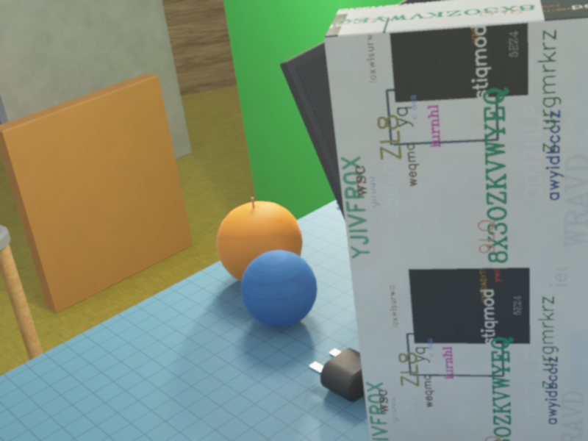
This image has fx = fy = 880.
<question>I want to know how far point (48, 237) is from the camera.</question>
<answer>roughly 2.11 m</answer>
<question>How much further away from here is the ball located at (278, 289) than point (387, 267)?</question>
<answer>roughly 0.17 m</answer>
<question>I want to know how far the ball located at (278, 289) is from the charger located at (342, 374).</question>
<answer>roughly 0.10 m</answer>
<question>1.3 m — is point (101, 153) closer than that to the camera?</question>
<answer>no</answer>
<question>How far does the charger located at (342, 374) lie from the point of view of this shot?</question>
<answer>roughly 0.66 m</answer>
